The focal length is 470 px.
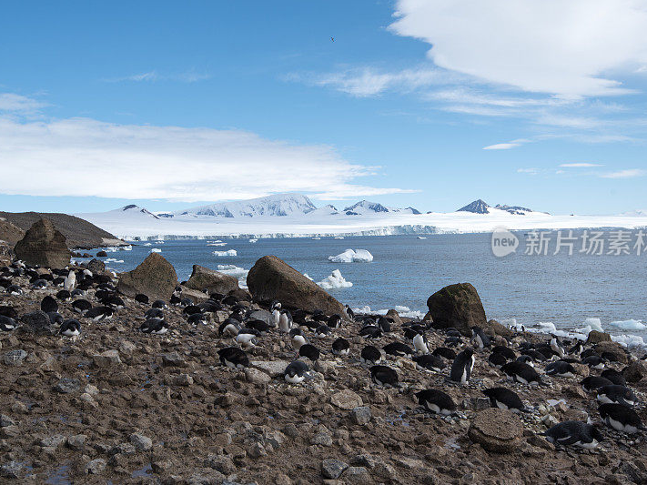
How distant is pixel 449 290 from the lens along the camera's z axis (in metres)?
18.3

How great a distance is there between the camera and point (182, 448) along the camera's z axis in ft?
16.0

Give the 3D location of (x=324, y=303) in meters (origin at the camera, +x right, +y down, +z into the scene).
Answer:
(0.04, 2.15, 16.71)

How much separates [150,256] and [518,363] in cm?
1424

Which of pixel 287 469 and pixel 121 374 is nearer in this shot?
pixel 287 469

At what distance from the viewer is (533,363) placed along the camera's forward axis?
1117cm

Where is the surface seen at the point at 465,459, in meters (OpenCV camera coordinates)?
(1.57, 2.39, 5.22)

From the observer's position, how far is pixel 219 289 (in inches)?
850

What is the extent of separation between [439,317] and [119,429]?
48.3 ft

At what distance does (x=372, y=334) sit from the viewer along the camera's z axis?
12.8 m

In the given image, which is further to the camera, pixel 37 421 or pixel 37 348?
pixel 37 348

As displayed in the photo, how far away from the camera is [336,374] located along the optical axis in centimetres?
802

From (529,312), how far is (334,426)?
24067 millimetres

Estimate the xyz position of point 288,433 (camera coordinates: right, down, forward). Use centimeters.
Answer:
(-39, 218, 542)

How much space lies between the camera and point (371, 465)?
472cm

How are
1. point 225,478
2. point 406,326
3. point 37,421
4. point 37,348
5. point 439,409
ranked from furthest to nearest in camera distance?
point 406,326
point 37,348
point 439,409
point 37,421
point 225,478

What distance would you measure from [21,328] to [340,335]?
7530 millimetres

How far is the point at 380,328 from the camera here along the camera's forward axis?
1387 cm

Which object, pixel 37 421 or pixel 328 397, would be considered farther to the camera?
pixel 328 397

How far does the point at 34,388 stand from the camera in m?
6.09

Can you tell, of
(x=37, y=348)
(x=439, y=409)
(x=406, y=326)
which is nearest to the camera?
(x=439, y=409)

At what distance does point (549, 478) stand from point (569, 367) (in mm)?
5721

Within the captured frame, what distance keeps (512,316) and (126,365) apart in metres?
22.8
